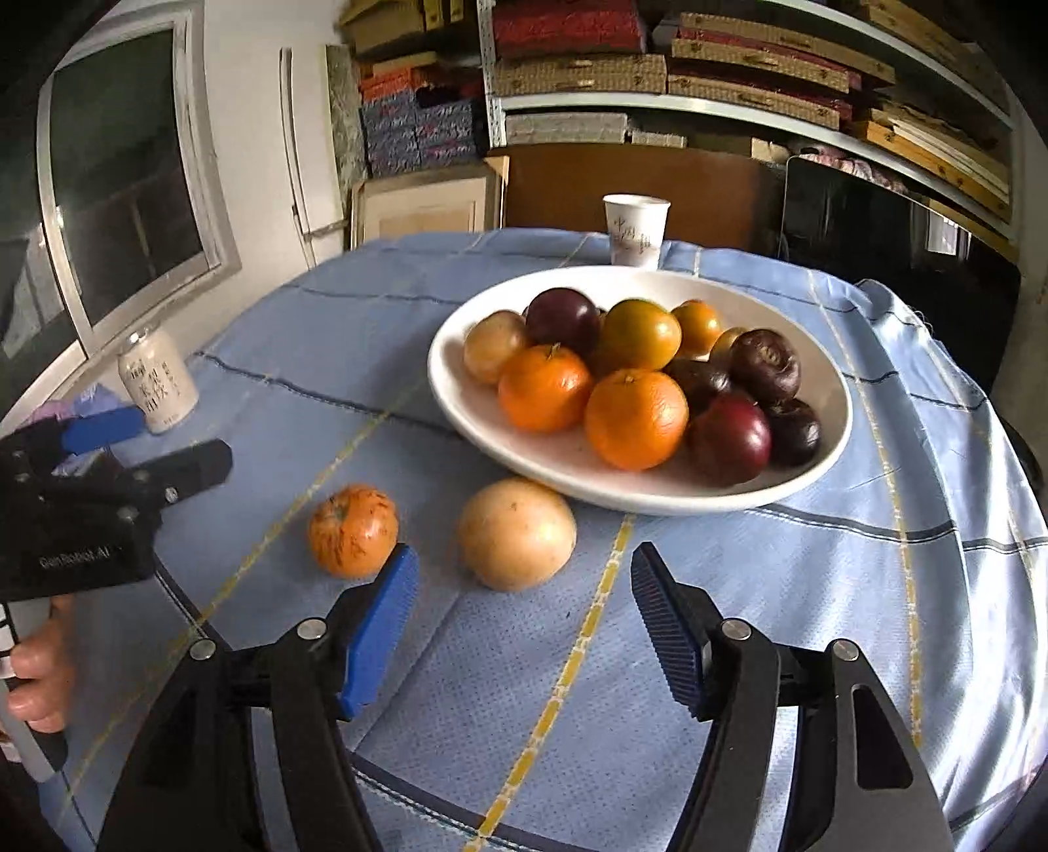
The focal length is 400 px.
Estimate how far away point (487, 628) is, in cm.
14.4
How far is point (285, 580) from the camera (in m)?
0.160
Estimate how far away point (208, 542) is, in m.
0.175
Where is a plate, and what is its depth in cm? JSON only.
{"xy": [832, 420], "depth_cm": 17.3}
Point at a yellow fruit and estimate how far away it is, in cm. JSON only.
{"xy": [518, 531], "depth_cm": 14.2}
